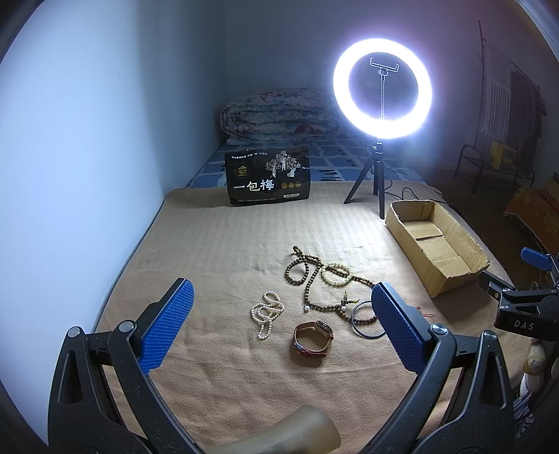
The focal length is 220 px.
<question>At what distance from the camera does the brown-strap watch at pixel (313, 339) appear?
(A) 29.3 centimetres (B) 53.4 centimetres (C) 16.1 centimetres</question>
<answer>(A) 29.3 centimetres</answer>
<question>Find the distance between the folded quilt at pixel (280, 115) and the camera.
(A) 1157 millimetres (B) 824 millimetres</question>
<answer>(A) 1157 millimetres</answer>
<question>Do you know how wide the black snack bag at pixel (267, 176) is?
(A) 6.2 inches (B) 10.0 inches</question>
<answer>(A) 6.2 inches</answer>
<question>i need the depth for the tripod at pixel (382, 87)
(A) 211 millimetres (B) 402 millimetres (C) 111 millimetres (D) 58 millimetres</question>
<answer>(B) 402 millimetres</answer>
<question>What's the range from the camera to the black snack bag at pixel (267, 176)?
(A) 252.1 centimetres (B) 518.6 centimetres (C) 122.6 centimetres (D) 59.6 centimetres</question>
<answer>(D) 59.6 centimetres</answer>
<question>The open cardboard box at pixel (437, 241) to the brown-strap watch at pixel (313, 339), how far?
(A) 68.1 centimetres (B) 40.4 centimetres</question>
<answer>(B) 40.4 centimetres</answer>
